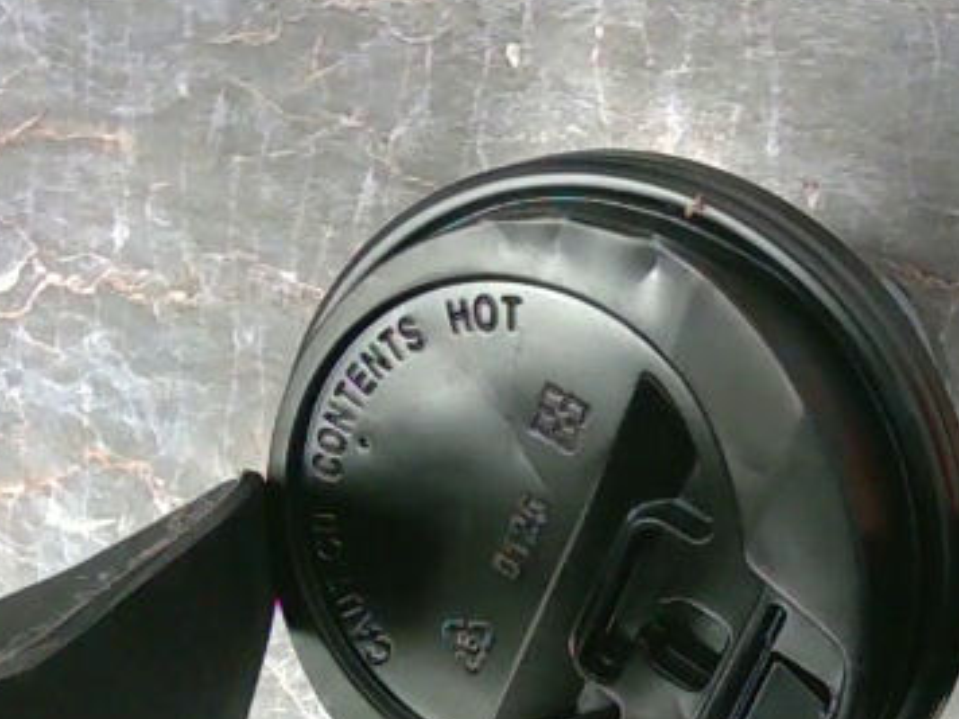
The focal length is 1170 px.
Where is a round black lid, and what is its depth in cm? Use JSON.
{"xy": [623, 475], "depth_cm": 12.7}
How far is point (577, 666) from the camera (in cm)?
13.0
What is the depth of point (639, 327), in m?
0.123
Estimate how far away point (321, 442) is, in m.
0.142
